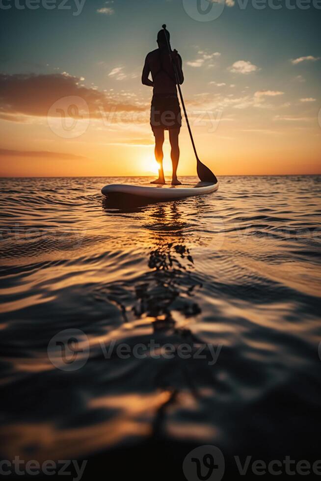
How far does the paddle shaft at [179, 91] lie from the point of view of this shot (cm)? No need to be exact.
It's roughly 367 centimeters from the lens.
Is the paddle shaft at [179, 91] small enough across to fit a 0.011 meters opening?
No
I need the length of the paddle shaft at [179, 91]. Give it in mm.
That's around 1518 millimeters.
